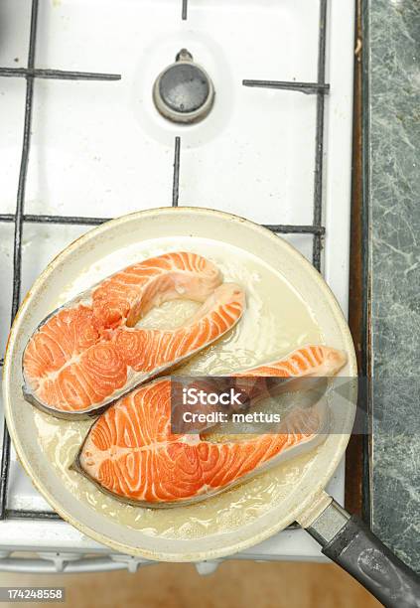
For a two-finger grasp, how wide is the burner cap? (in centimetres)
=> 4.9 cm
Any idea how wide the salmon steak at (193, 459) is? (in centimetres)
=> 9.2 cm
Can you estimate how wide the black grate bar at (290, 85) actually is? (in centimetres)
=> 0.6 cm
